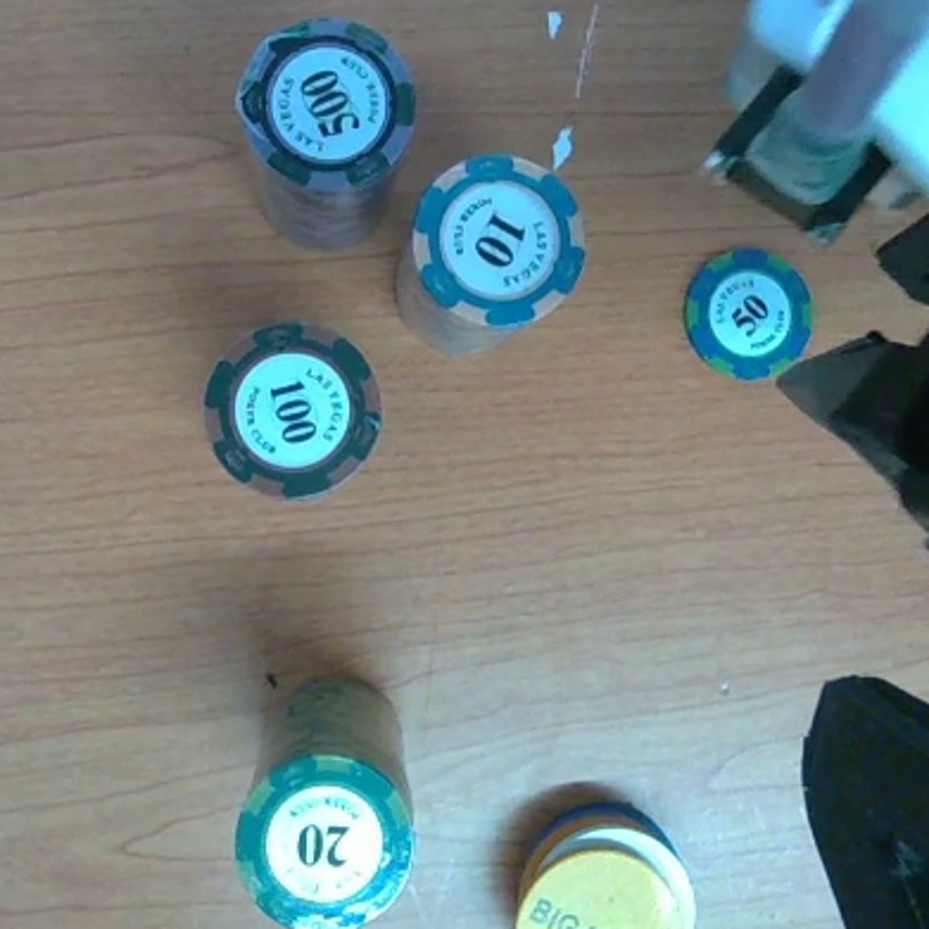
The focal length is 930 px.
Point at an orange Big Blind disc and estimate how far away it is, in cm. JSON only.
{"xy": [599, 918], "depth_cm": 25.5}
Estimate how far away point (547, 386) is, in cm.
28.1
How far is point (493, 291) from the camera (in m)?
0.212
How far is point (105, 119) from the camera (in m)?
0.277
